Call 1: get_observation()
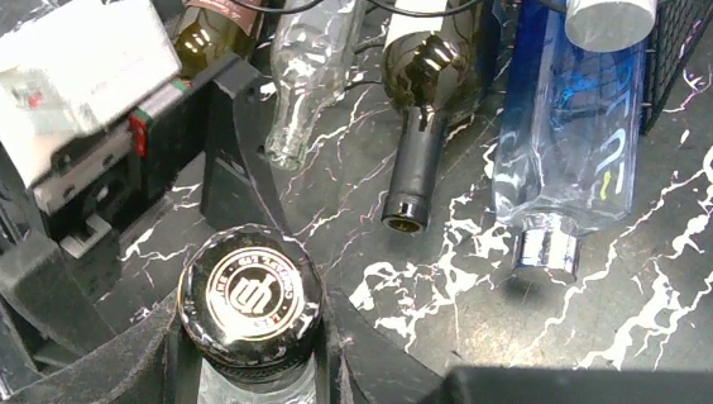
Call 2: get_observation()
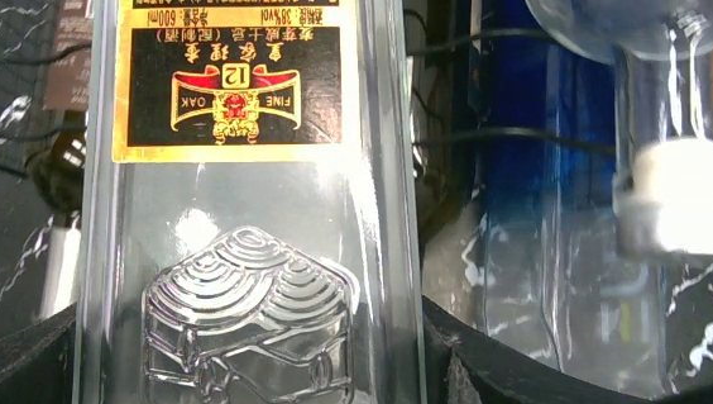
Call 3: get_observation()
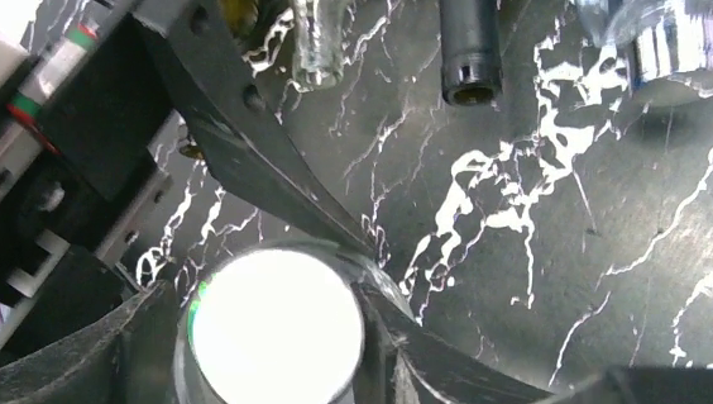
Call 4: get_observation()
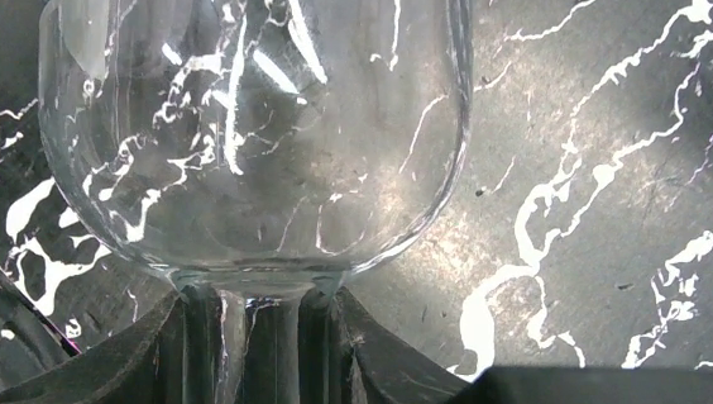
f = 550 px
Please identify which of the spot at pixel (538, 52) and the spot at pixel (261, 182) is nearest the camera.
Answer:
spot at pixel (261, 182)
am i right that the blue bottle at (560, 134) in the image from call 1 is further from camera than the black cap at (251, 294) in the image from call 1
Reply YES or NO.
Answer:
YES
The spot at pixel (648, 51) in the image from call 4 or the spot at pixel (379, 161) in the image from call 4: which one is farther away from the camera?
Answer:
spot at pixel (648, 51) in the image from call 4
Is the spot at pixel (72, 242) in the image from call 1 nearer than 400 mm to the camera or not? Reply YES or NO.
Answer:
YES
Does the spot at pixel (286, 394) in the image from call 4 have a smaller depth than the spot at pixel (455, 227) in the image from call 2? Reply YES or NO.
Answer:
YES
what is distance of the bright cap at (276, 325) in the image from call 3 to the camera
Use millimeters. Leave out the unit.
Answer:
113
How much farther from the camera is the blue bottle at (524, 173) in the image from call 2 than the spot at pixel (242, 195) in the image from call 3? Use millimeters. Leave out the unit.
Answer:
109
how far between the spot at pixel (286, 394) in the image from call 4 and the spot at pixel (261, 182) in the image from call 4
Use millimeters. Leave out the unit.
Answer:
37
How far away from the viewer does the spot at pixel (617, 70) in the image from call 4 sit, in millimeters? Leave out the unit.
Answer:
210
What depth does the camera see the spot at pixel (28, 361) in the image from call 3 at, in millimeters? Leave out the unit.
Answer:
83
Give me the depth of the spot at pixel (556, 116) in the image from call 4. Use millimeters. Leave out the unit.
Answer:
206
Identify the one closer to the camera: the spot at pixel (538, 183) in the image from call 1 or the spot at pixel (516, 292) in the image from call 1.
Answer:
spot at pixel (538, 183) in the image from call 1
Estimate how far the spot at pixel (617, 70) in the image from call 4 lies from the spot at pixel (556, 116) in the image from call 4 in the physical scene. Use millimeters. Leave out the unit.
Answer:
27
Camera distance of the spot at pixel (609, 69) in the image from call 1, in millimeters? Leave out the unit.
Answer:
332
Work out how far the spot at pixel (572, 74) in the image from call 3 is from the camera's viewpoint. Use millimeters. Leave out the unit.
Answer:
308
